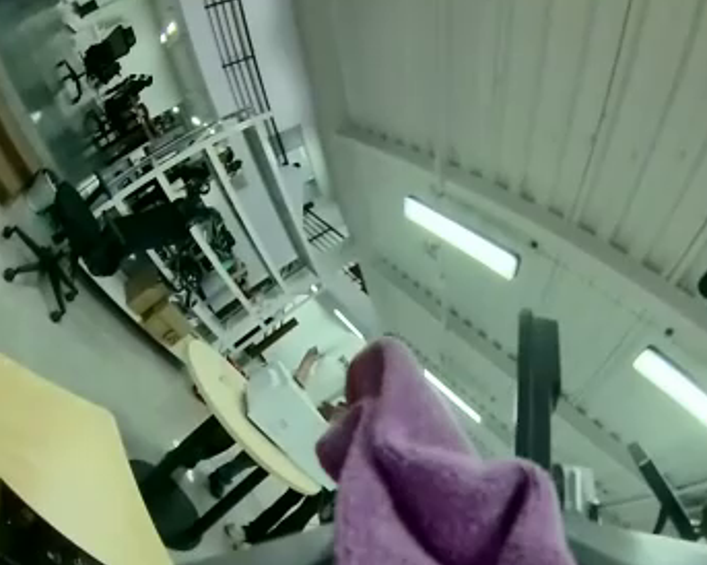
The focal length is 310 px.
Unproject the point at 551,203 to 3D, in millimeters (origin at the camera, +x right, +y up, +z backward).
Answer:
(1110, 527, -1619)

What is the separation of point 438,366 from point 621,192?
11.943ft

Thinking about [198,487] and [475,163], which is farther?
[475,163]

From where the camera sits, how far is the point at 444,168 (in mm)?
2221

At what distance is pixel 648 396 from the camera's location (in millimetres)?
1452

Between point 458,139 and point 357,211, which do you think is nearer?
point 458,139

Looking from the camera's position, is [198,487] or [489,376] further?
[489,376]

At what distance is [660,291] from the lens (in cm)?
109.7

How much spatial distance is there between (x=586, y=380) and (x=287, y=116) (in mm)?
8138

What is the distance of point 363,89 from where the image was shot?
2615 mm

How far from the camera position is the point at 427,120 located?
2193 mm

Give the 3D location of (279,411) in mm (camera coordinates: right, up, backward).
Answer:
(-328, -513, -1261)

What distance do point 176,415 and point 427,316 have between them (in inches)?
107.51

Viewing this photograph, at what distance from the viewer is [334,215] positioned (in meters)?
8.228

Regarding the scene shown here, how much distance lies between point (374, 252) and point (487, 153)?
241.3 cm

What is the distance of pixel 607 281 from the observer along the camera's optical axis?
1.479 metres

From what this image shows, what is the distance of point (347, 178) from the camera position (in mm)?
3511

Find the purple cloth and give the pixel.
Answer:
(448,543)
